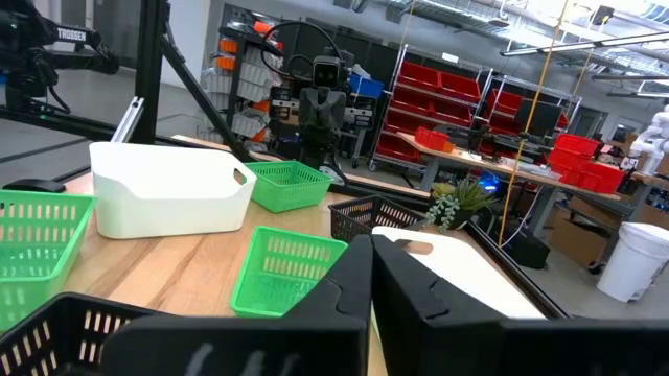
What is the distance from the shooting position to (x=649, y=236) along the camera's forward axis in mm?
2324

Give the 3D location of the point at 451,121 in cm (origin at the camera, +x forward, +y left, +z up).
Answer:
(339.5, -115.1, 67.9)

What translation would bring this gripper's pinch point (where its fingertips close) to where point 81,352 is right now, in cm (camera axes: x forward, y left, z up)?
(12.7, 19.0, -9.6)

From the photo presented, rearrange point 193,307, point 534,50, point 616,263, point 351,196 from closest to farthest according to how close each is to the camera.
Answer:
point 193,307 < point 351,196 < point 616,263 < point 534,50

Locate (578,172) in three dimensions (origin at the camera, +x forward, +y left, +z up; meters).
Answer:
(2.452, -1.766, 0.121)

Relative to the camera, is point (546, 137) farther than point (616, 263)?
Yes

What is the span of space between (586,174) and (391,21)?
2.75 meters

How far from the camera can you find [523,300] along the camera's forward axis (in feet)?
1.11

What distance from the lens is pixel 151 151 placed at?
0.49m

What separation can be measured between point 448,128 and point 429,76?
65.8 centimetres

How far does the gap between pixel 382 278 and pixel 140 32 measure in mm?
718

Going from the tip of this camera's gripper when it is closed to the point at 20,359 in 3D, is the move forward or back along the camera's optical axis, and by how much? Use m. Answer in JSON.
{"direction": "forward", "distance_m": 0.092}

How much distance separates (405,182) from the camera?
363.0 cm

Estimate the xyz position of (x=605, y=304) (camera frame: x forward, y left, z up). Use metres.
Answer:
(2.356, -1.888, -0.805)

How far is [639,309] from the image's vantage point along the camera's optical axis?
240.7 centimetres

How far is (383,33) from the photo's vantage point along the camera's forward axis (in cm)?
408.3

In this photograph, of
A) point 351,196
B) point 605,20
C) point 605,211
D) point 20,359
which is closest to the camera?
point 20,359

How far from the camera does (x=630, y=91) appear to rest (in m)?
3.94

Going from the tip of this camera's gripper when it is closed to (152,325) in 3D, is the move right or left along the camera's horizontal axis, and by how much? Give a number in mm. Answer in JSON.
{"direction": "left", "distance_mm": 30}

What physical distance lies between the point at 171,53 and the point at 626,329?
74.0cm

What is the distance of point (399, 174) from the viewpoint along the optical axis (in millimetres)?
3778

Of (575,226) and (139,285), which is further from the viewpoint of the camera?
(575,226)

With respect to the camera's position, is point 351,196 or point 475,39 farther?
point 475,39

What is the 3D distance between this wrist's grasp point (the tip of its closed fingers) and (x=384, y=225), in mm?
514

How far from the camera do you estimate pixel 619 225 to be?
107.11 inches

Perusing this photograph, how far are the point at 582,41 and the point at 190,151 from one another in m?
4.62

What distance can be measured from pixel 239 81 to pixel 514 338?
295.3cm
